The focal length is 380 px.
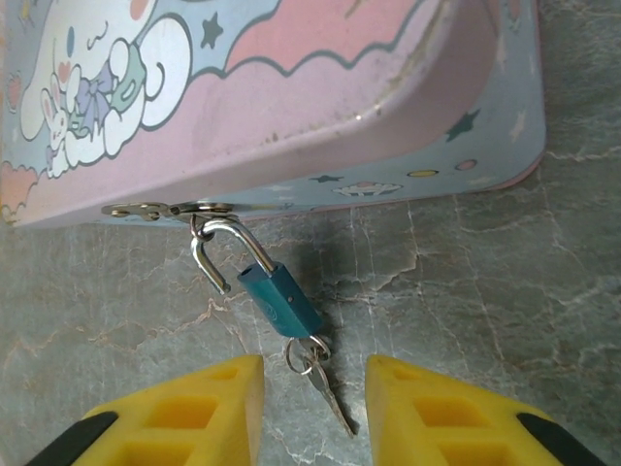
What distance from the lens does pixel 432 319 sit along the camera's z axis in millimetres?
112

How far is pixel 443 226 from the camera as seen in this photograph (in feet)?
0.365

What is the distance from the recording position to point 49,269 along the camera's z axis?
0.329 metres

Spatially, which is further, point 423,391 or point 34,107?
point 34,107

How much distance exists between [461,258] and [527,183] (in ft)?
0.086

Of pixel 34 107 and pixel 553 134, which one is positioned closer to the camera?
pixel 553 134

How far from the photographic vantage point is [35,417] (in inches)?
13.18

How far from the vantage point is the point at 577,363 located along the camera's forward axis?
0.090 metres

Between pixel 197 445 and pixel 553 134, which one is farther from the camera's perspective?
pixel 553 134

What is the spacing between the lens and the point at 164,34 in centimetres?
7.0

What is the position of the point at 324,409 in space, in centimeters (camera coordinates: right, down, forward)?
(0.4, 6.5, 13.6)

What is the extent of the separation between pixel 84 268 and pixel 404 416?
0.284 meters

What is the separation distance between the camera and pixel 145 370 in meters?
0.217

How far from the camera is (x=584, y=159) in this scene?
9.0 centimetres

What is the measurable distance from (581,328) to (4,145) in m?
0.197

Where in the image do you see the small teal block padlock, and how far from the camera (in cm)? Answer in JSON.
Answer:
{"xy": [281, 300], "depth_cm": 11.7}

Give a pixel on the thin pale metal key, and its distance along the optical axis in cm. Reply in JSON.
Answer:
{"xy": [329, 394], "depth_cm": 13.4}

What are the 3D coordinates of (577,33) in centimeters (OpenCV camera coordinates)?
(6.5, -4.8, 9.2)

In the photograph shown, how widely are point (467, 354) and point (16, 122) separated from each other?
168 millimetres
